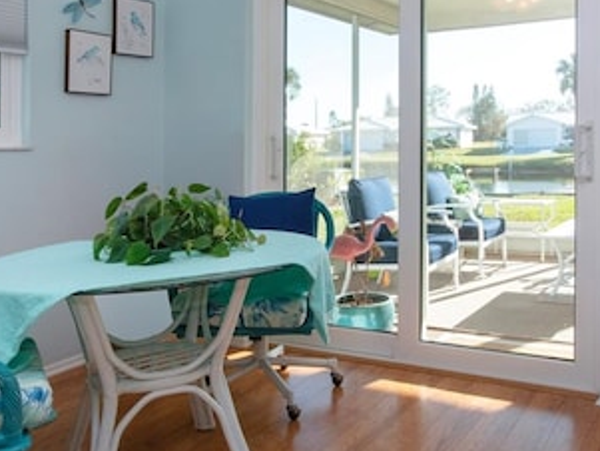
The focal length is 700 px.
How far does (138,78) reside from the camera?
3875mm

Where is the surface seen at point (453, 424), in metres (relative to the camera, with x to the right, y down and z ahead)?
(0.58, 0.76, 2.88)

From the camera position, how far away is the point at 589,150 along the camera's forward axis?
3084mm

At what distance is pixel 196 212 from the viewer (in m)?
2.27

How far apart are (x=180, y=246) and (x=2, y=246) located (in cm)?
136

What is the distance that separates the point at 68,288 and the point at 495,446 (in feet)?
5.52

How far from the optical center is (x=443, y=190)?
350 centimetres

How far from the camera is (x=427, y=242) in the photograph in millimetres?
3540

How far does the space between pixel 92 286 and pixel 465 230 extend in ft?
6.99

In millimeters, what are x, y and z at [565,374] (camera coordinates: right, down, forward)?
(1131, 629, 3248)

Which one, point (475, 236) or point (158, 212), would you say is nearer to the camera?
point (158, 212)

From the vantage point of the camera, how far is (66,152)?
3.44m

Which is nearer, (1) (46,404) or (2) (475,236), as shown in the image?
(1) (46,404)

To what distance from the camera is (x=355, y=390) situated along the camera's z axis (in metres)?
3.26

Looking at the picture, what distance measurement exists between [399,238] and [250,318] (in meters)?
0.99

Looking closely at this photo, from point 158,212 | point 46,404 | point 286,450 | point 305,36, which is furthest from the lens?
point 305,36

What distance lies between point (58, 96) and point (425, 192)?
6.14 ft

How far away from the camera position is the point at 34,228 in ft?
10.8

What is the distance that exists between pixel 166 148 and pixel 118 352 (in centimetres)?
189

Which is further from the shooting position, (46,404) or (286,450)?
(286,450)

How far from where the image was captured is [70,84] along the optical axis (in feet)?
11.2

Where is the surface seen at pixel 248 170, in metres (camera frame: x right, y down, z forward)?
(-0.29, -0.31, 3.89)

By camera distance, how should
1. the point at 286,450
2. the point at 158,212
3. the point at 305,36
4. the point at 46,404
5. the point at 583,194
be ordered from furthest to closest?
the point at 305,36, the point at 583,194, the point at 286,450, the point at 158,212, the point at 46,404
